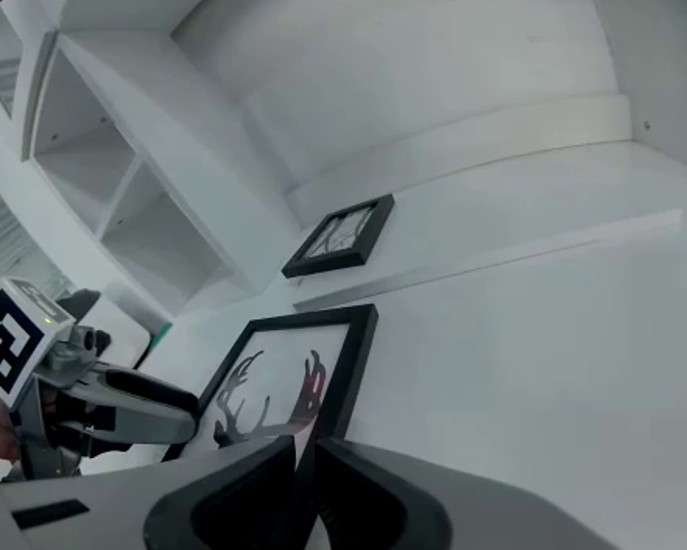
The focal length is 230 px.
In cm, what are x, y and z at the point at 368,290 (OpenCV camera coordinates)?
(2.3, 1.4, 21.8)

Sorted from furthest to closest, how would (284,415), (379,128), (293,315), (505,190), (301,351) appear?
1. (379,128)
2. (505,190)
3. (293,315)
4. (301,351)
5. (284,415)

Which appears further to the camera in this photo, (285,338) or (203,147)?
(203,147)

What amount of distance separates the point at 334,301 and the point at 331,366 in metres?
0.079

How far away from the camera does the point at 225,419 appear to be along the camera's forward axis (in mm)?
153

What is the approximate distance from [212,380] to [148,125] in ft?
1.104

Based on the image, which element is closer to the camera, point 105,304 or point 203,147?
point 203,147

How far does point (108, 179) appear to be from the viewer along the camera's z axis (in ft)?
1.165

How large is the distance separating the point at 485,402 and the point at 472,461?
0.032 meters

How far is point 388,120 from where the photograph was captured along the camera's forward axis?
383 millimetres

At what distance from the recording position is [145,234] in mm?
414

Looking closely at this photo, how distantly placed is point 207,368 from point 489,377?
0.282m

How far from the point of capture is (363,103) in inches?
14.68

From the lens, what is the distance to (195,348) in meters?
0.297

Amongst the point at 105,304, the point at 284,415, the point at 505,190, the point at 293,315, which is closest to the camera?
the point at 284,415

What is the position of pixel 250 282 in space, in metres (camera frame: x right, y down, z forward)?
(-0.139, 0.009, 0.333)

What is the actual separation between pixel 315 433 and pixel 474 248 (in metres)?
0.194

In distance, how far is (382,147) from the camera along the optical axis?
0.409m

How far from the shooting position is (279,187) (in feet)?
1.578

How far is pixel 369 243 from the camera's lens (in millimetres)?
264

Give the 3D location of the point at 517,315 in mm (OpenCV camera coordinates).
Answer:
(116, 22, 140)

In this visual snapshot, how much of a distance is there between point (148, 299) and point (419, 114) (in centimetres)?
63.4
